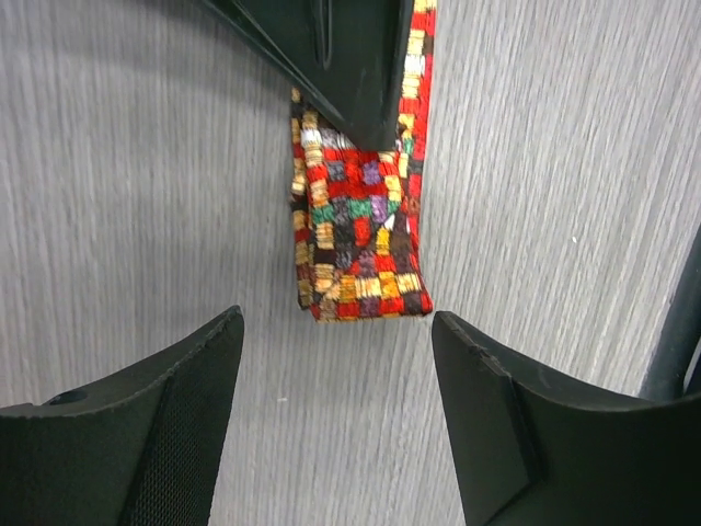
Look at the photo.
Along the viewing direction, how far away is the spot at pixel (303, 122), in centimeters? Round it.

~14 cm

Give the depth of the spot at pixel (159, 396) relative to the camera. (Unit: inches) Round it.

~3 in

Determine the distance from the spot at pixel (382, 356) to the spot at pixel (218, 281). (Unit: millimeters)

~76 mm

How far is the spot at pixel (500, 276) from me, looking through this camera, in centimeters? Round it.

~18 cm

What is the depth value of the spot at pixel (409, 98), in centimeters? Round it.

~15 cm

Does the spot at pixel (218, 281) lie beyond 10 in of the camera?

No

